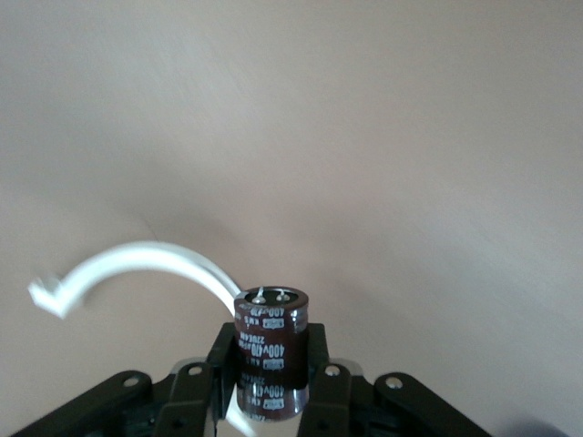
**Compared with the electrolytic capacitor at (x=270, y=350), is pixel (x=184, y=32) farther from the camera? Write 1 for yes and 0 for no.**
1

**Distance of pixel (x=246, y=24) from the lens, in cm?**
24.6

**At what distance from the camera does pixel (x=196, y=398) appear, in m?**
0.098

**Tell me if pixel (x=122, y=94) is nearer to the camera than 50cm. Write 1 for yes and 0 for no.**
1

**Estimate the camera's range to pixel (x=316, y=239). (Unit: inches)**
10.7

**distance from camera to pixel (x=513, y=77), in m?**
0.247

